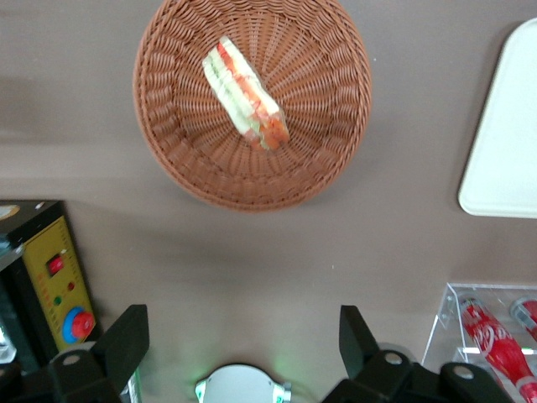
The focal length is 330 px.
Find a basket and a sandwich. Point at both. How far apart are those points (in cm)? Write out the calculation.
Basket: at (167, 127), depth: about 44.1 cm
Sandwich: at (246, 93), depth: about 35.0 cm
Difference across the image: about 11.5 cm
Depth difference = 44.1 - 35.0 = 9.1 cm
Straight-line distance = sqrt(difference across the image^2 + depth difference^2) = sqrt(11.5^2 + 9.1^2) = 14.7 cm
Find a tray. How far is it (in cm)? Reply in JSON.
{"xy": [503, 143], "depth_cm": 45.9}
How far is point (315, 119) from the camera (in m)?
0.448
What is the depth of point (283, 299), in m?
0.594
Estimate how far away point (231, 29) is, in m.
0.407
